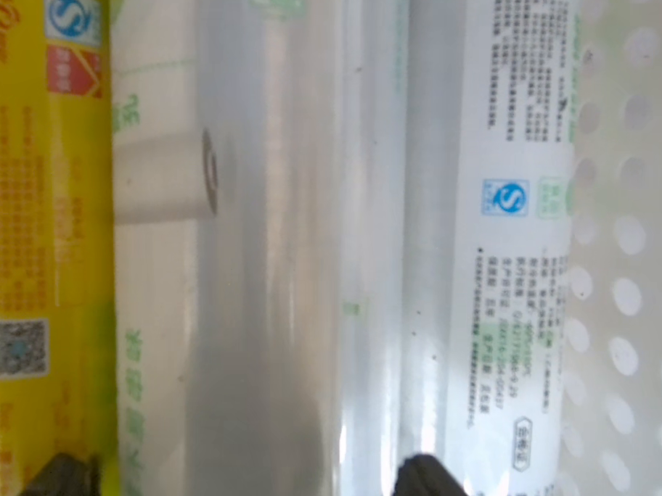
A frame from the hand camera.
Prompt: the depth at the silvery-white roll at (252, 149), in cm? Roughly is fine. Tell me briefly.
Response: Along the camera's viewing axis, the silvery-white roll at (252, 149) is 8 cm out.

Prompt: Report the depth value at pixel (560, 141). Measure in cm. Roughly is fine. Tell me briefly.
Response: The z-distance from the camera to pixel (560, 141) is 13 cm.

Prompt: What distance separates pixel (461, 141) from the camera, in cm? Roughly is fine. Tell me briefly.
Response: Pixel (461, 141) lies at roughly 13 cm from the camera.

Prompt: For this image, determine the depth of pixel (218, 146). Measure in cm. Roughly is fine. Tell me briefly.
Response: Measured from the camera, pixel (218, 146) is 8 cm away.

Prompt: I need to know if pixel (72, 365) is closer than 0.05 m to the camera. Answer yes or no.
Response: No

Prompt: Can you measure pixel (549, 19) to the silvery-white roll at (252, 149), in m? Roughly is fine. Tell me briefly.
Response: The actual distance between pixel (549, 19) and the silvery-white roll at (252, 149) is close to 0.09 m.

